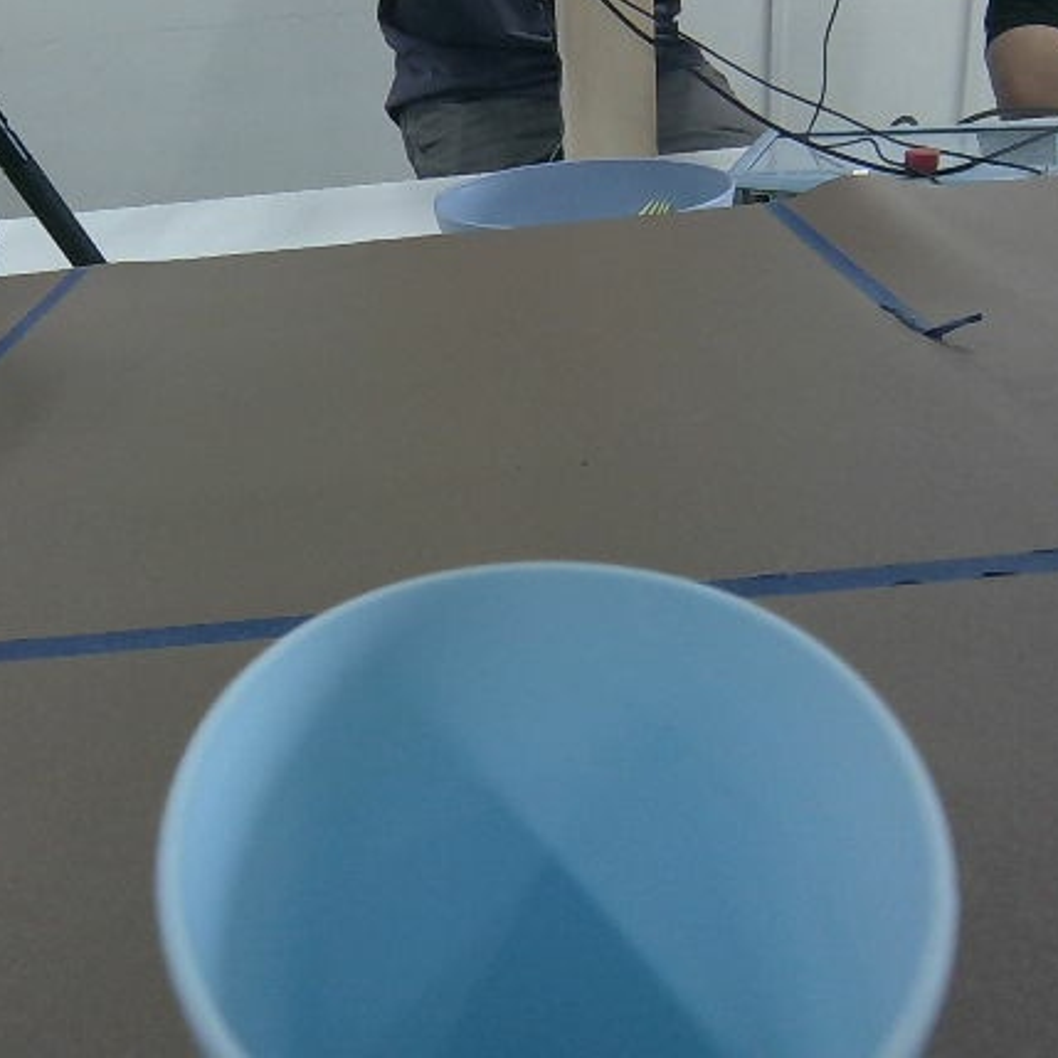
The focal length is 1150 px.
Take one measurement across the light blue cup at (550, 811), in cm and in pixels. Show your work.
Real size ≈ 9.0 cm
Opposite edges: (166, 811), (940, 811)
Size in pixels = 940 - 166 = 774 px
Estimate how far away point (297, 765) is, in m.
0.157
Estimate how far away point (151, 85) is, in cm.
240.3
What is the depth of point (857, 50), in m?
2.463
